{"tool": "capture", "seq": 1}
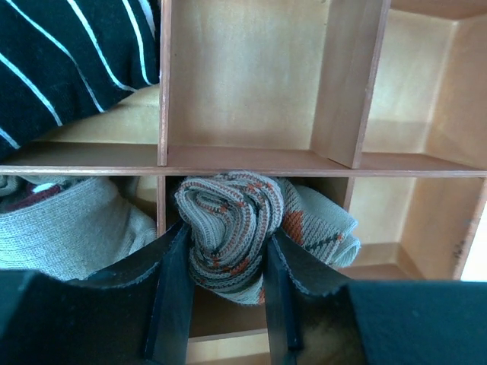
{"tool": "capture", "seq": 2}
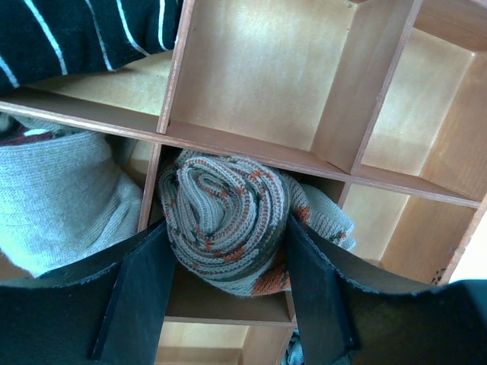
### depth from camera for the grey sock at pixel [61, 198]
Around 12.2 cm.

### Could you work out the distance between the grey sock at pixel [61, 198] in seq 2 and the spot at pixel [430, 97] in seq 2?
Somewhere around 20.3 cm.

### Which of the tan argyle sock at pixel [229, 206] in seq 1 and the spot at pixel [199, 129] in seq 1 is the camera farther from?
It would be the spot at pixel [199, 129] in seq 1.

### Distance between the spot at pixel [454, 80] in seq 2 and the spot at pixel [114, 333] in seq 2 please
Roughly 21.1 cm.

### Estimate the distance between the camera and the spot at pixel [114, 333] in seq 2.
7.6 cm, roughly.

